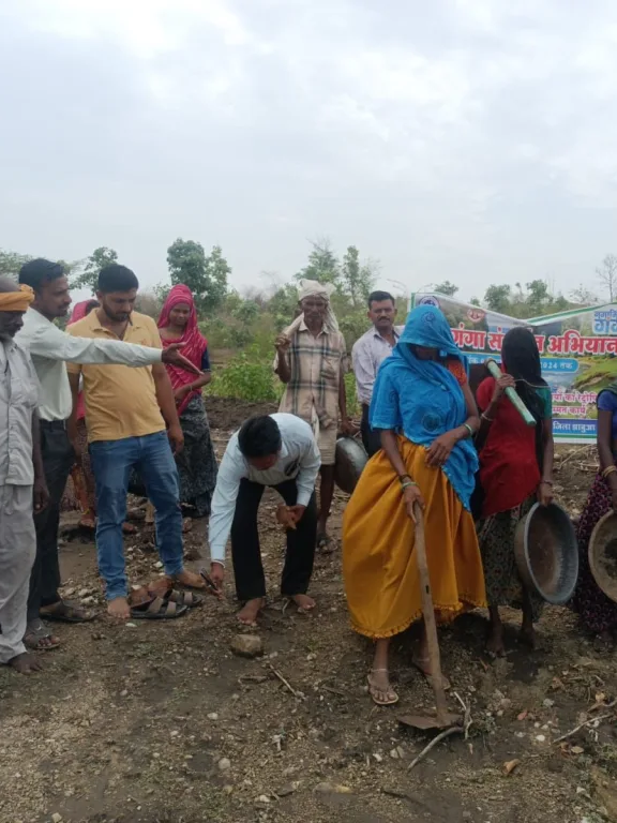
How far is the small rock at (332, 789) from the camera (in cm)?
268.0
